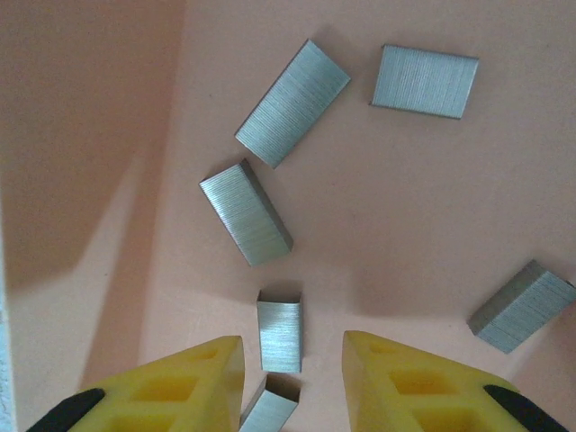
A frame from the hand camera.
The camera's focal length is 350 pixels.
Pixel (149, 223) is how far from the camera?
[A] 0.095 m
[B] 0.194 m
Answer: A
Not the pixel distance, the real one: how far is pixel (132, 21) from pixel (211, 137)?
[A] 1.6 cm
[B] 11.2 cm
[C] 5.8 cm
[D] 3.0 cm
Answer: D
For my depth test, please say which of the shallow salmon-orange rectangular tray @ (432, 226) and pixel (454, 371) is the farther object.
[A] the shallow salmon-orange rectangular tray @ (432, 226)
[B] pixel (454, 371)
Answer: A
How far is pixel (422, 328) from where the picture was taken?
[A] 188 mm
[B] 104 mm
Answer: B
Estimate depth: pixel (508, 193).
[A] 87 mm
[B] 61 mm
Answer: A
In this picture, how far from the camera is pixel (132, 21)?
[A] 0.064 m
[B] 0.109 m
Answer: A
